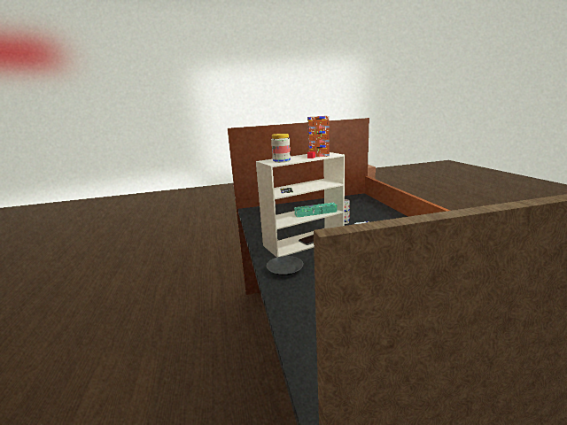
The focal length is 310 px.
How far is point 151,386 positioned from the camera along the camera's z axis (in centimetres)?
159.2

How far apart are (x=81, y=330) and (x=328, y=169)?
6.290ft

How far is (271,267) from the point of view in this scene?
1283 mm

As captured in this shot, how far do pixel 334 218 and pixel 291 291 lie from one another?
563 millimetres

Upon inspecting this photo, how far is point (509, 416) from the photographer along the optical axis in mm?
478

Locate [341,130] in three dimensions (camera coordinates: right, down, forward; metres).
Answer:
(0.393, -0.555, 2.095)

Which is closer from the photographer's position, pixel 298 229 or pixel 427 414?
pixel 427 414

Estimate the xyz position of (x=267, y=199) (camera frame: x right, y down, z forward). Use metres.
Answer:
(-0.072, -0.056, 1.358)

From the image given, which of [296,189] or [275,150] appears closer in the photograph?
[275,150]

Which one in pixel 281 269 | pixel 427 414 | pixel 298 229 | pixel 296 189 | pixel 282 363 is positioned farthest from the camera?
pixel 298 229

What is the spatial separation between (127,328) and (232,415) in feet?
3.376

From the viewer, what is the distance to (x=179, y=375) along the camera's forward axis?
1.646m

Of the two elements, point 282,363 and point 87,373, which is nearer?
point 282,363

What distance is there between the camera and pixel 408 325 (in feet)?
1.219

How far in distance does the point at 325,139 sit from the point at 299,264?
0.559m

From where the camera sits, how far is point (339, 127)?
2.084 meters

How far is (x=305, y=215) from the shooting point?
1462 mm

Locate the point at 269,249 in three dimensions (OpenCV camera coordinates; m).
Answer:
(-0.064, 0.172, 1.450)

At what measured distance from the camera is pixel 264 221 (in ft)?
4.723

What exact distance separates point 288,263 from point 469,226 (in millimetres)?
1015

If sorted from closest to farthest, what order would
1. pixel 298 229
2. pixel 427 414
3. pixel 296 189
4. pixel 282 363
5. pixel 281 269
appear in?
pixel 427 414, pixel 282 363, pixel 281 269, pixel 296 189, pixel 298 229

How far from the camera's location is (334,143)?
211.2 cm

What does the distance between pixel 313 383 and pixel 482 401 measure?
39.8 centimetres
